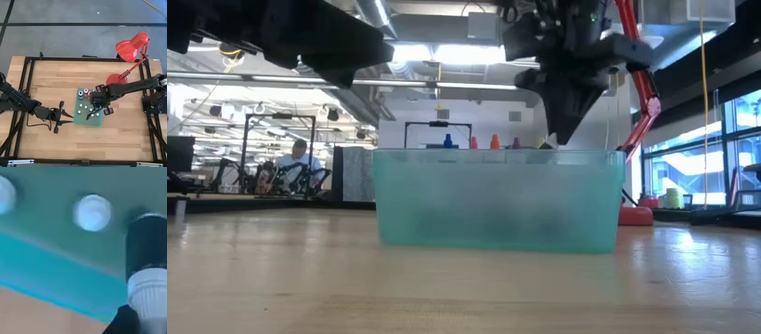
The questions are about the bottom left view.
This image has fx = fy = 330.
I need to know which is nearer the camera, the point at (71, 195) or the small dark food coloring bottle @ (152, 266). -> I'd say the small dark food coloring bottle @ (152, 266).
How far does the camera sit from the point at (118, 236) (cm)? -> 20.1 centimetres from the camera.
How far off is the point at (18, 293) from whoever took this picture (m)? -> Depth: 0.207 metres.
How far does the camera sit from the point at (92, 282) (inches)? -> 8.1 inches or so.
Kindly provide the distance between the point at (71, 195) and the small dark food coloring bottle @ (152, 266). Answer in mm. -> About 100 millimetres, straight-line.
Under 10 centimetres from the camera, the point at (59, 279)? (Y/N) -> N
